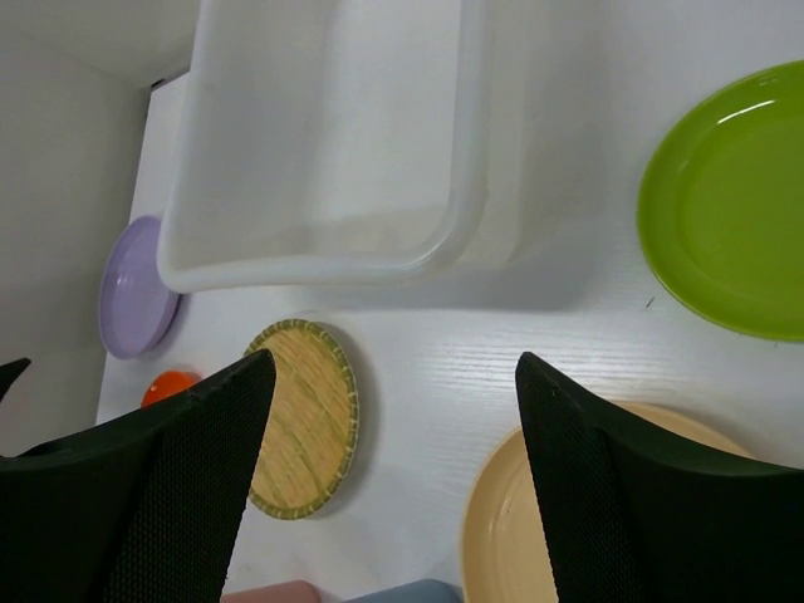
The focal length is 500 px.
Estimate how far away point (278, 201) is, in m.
0.502
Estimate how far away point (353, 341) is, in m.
0.441
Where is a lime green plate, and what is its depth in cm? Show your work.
Position in the image: (721, 195)
Endpoints: (721, 92), (721, 324)
Size in the image = 324 - 92 = 232 px
Actual size ≈ 13.5 cm
Depth = focal length · actual size / size in the image = 500 · 13.5 / 232 = 29.1 cm
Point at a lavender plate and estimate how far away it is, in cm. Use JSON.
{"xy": [135, 304], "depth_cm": 70.2}
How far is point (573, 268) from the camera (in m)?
0.334
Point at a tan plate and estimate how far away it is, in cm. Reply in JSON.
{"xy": [506, 562], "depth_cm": 32.4}
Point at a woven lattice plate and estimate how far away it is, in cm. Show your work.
Position in the image: (310, 432)
Endpoints: (299, 319), (306, 515)
Size in the image = √((306 - 299)² + (515 - 319)²) = 196 px
Actual size ≈ 17.0 cm
Depth = focal length · actual size / size in the image = 500 · 17.0 / 196 = 43.4 cm
